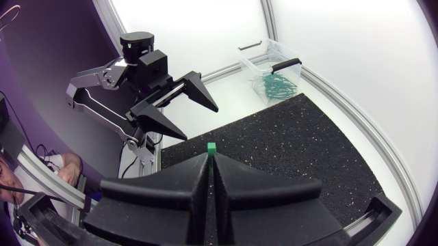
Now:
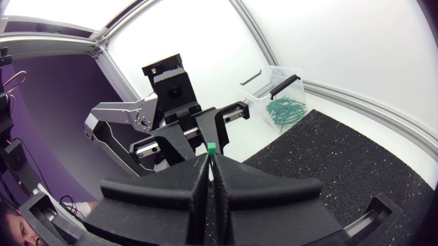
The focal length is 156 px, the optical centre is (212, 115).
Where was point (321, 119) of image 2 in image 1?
[308, 105]
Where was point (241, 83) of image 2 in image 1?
[240, 48]
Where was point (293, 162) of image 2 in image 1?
[277, 135]
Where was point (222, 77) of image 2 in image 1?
[220, 36]
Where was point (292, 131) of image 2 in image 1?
[279, 107]
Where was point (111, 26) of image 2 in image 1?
out of view
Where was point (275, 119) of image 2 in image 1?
[265, 90]
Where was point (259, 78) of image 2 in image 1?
[257, 48]
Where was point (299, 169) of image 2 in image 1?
[282, 143]
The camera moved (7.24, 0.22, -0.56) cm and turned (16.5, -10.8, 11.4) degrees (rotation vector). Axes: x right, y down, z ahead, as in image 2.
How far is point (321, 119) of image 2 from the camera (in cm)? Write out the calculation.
Match in image 1: (308, 105)
Lens distortion: too large to triangulate
Estimated depth ≈ 41.5 cm
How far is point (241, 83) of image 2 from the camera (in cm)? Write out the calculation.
Match in image 1: (240, 48)
Lens distortion: too large to triangulate
Estimated depth ≈ 67.7 cm
